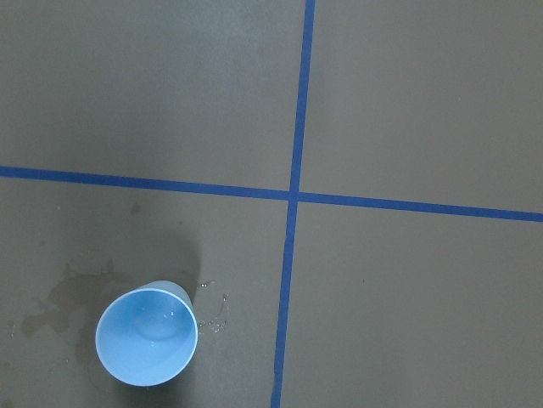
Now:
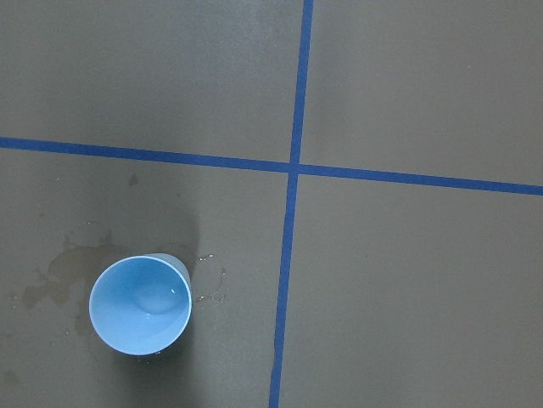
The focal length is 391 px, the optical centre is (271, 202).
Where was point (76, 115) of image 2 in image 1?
[78, 143]
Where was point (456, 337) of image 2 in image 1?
[447, 357]
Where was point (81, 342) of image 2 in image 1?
[81, 371]
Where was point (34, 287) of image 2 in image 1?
[33, 316]
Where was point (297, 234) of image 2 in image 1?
[296, 260]
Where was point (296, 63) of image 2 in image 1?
[296, 93]
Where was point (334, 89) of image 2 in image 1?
[333, 119]
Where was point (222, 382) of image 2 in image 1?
[223, 407]
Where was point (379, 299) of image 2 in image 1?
[375, 322]
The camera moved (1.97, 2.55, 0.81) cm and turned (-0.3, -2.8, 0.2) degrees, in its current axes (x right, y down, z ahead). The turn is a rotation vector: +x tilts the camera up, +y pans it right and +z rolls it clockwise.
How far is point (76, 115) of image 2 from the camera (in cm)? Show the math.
Match in image 1: (78, 143)
Lens distortion: small
Corrected for the turn = (78, 143) rotated by (0.3, 2.8, -0.2) degrees = (101, 143)
Parallax in y = 143 - 115 = 28 px
Pixels from centre = 143 - 202 = -59 px
Depth = (focal length * move down - pixels from centre * move ahead) / parallax = (391 * 2.55 - (-59) * 0.81) / 28 = (997.05 - (-47.79)) / 28 = 1044.84 / 28 = 37.3 cm
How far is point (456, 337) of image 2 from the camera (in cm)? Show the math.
Match in image 1: (447, 357)
Lens distortion: small
Corrected for the turn = (447, 357) rotated by (0.3, 2.8, -0.2) degrees = (471, 358)
Parallax in y = 358 - 337 = 21 px
Pixels from centre = 358 - 202 = 156 px
Depth = (focal length * move down - pixels from centre * move ahead) / parallax = (391 * 2.55 - 156 * 0.81) / 21 = (997.05 - 126.36) / 21 = 870.69 / 21 = 41.5 cm
